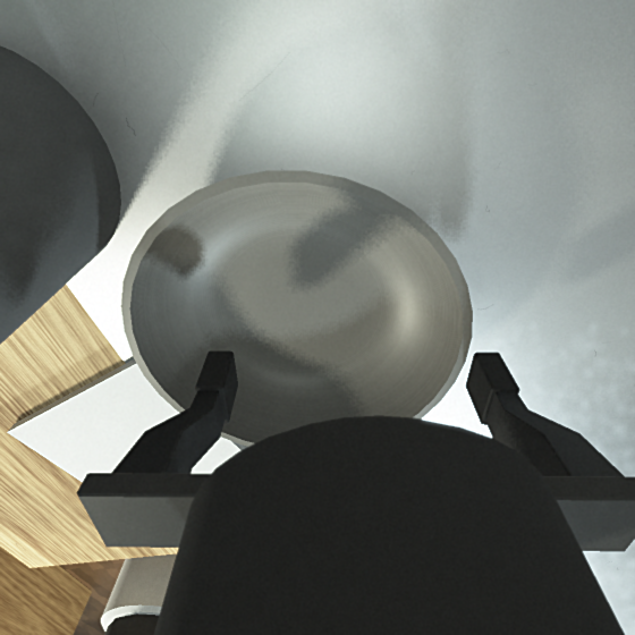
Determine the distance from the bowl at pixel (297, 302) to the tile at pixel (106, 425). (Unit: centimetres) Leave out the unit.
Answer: 11.8
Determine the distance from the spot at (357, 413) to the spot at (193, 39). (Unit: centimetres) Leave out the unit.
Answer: 13.8
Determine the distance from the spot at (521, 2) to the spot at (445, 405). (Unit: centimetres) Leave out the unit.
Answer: 14.5
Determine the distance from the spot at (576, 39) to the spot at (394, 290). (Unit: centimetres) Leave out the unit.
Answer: 8.5
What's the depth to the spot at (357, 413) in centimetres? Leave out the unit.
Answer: 16.8
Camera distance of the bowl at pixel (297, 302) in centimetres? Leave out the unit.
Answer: 15.3
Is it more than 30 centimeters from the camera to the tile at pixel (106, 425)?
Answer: No
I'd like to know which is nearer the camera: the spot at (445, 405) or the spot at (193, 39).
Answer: spot at (193, 39)
